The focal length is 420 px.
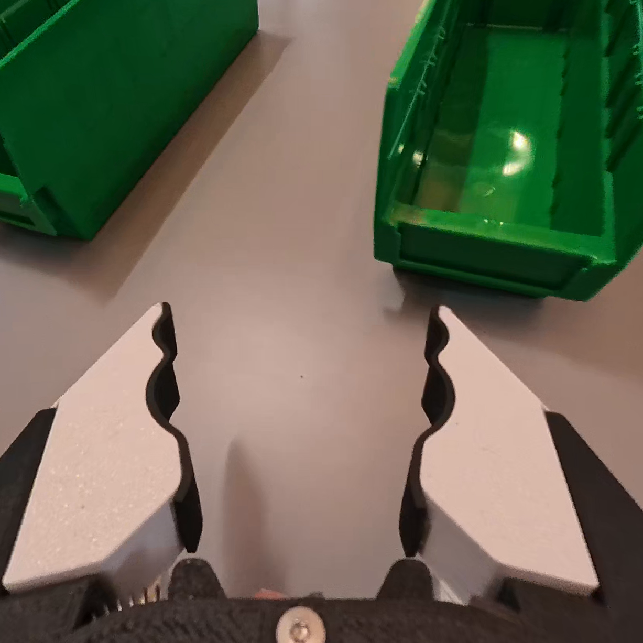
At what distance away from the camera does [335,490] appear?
17.9 cm

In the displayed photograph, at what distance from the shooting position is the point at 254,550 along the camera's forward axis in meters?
0.17

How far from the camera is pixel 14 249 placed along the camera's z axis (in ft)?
0.86

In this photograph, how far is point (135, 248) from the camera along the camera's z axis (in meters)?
0.26

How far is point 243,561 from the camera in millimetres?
165

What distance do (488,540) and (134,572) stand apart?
54 mm

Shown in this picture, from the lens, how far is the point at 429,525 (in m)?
0.07

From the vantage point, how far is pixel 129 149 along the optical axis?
0.27 m

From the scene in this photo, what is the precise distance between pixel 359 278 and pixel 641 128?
13.3cm

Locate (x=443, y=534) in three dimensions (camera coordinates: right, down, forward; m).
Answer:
(0.019, 0.035, 0.067)

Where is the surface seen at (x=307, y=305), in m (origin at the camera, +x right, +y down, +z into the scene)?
(-0.008, -0.007, 0.231)

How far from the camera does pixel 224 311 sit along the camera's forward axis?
0.755 feet

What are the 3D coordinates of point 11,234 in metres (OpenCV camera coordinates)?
(-0.204, -0.055, 0.270)

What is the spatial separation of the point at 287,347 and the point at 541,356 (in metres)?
0.12

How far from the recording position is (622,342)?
0.21m
